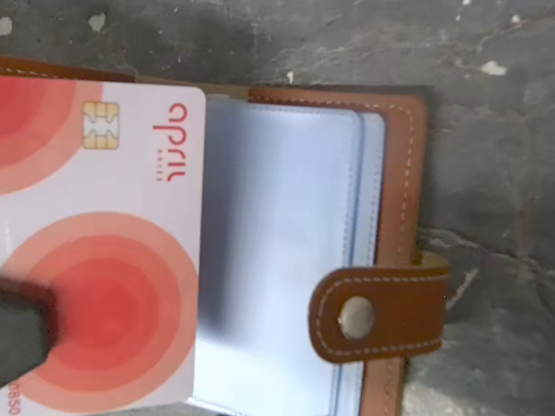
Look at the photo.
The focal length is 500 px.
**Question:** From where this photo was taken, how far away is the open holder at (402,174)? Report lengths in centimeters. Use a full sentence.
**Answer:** Seen from the camera, the open holder at (402,174) lies at a depth of 14.2 centimeters.

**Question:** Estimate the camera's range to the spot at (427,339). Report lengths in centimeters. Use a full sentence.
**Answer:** In this image, the depth of the spot at (427,339) is roughly 13.4 centimeters.

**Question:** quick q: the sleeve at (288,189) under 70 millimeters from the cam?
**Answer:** no

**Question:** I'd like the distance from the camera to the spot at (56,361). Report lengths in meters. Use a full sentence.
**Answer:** The spot at (56,361) lies at roughly 0.135 meters from the camera.

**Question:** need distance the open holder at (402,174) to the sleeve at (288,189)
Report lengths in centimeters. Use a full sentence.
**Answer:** The sleeve at (288,189) lies at a distance from the open holder at (402,174) of about 3.5 centimeters.

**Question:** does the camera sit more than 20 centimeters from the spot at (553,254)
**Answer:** no

